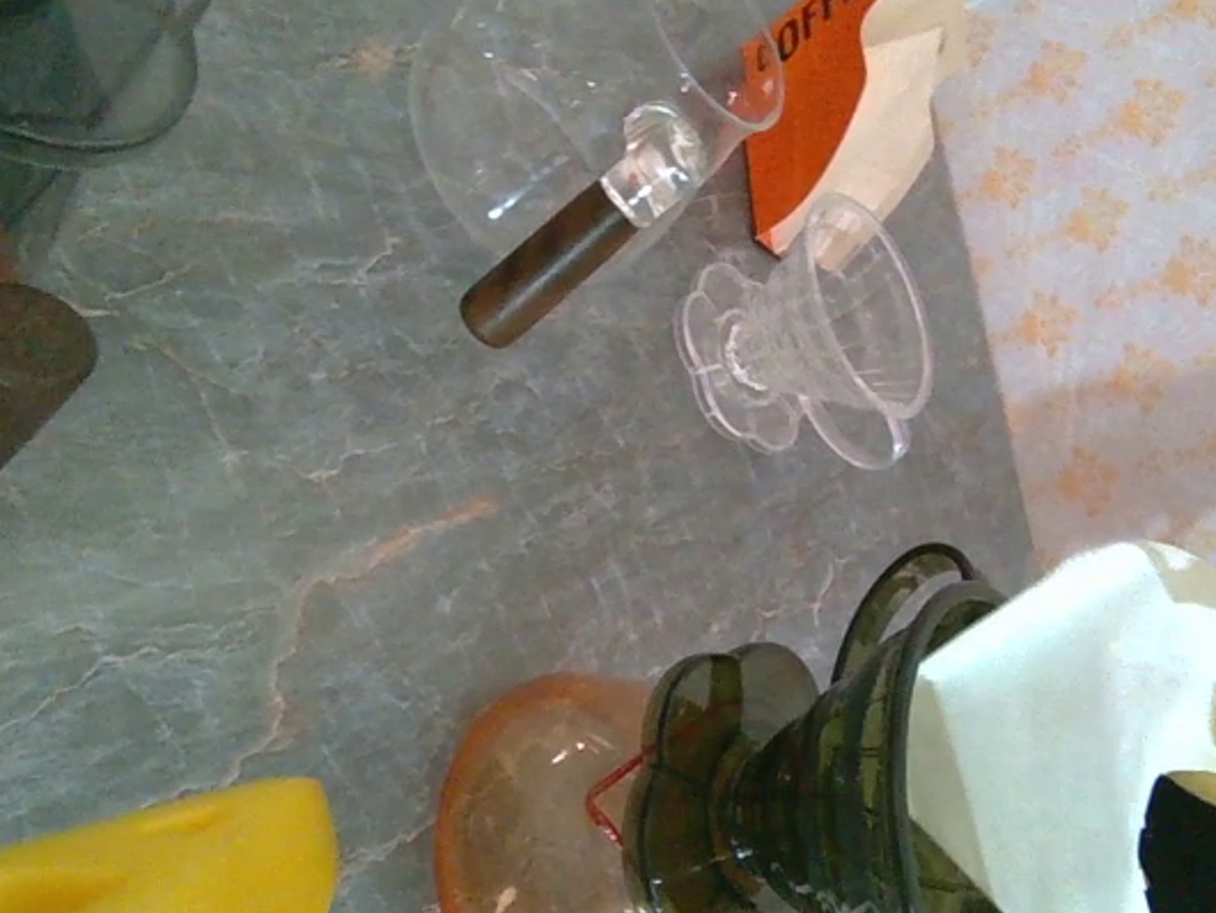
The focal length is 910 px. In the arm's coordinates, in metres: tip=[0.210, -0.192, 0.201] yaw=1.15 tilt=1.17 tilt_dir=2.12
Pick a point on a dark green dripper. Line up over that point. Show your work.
Dark green dripper: at (804, 854)
Where the gripper would land: (73, 853)
Offset right in the image ≈ 0.098 m
Offset up in the image ≈ -0.002 m
Image right, in the arm's axes = (cos(yaw), sin(yaw)) = (cos(1.15), sin(1.15)) = (0.408, 0.913)
Image up, in the arm's axes = (-sin(yaw), cos(yaw)) = (-0.913, 0.408)
Move = offset right × image right + offset up × image up = 0.098 × (0.408, 0.913) + (-0.002) × (-0.913, 0.408) = (0.042, 0.089) m
New position = tip + move = (0.210, -0.192) + (0.042, 0.089) = (0.252, -0.103) m
Length of the move = √(0.042² + 0.089²) = 0.098 m
Lined up before the move (within 0.02 m)? 0.098 ≥ 0.02, so no
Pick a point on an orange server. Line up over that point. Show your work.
Orange server: at (540, 854)
Where the gripper would land: (73, 853)
Offset right in the image ≈ 0.130 m
Offset up in the image ≈ 0.001 m
Image right, in the arm's axes = (cos(yaw), sin(yaw)) = (cos(1.15), sin(1.15)) = (0.408, 0.913)
Image up, in the arm's axes = (-sin(yaw), cos(yaw)) = (-0.913, 0.408)
Move = offset right × image right + offset up × image up = 0.130 × (0.408, 0.913) + 0.001 × (-0.913, 0.408) = (0.052, 0.119) m
New position = tip + move = (0.210, -0.192) + (0.052, 0.119) = (0.262, -0.073) m
Length of the move = √(0.052² + 0.119²) = 0.130 m
Lined up before the move (within 0.02 m)? 0.130 ≥ 0.02, so no
